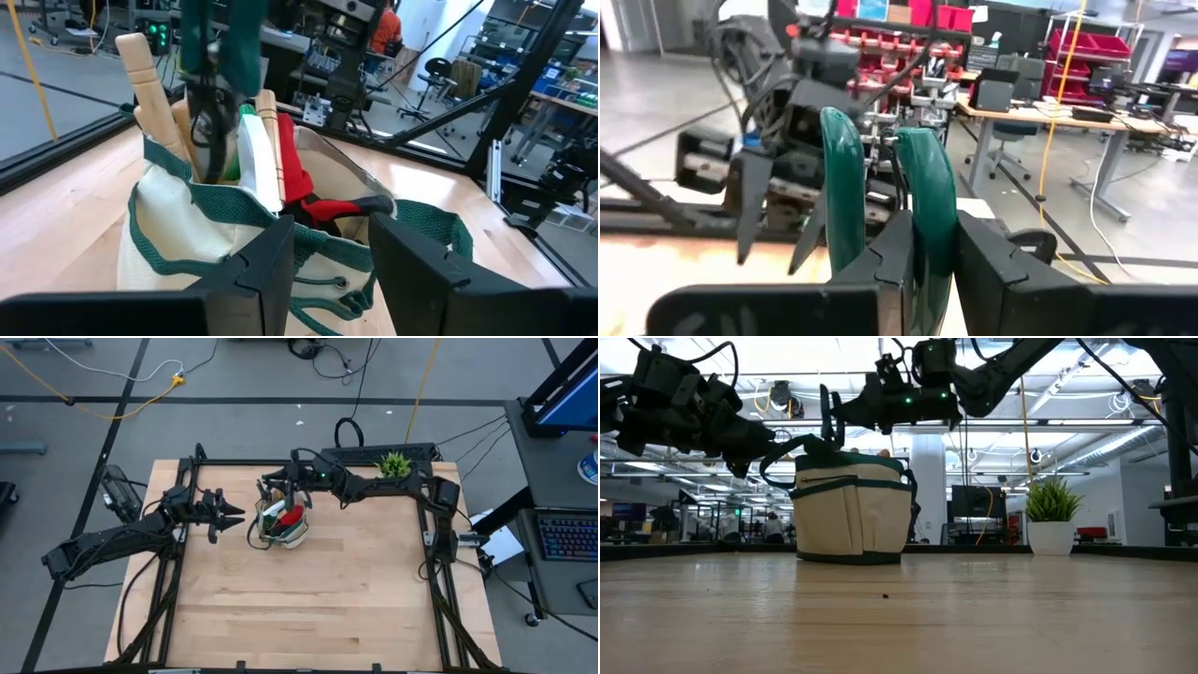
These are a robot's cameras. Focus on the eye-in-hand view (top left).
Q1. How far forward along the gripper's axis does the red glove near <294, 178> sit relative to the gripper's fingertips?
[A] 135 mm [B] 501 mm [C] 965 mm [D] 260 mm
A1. A

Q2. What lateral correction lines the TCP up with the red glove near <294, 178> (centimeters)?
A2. left: 1.6 cm

